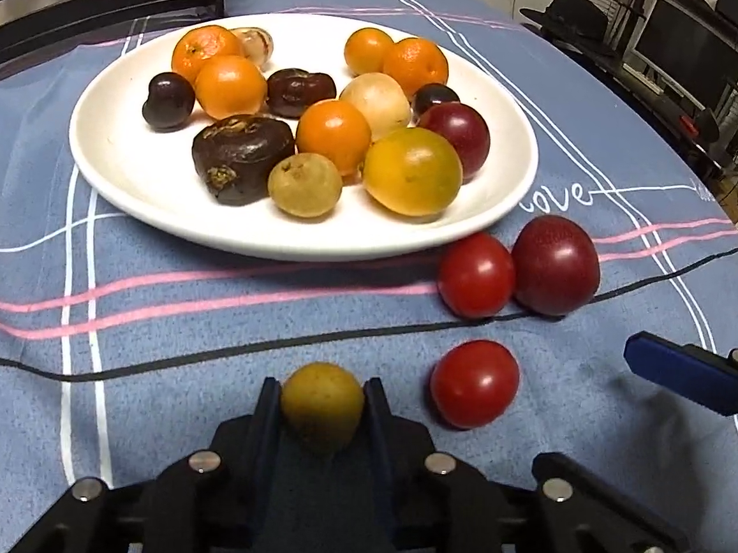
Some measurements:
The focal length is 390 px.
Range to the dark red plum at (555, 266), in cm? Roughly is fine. 13 cm
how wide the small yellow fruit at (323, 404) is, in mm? 24 mm
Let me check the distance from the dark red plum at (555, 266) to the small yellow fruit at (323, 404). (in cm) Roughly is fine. 10 cm
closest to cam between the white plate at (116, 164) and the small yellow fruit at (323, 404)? The small yellow fruit
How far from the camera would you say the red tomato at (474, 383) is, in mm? 112 mm
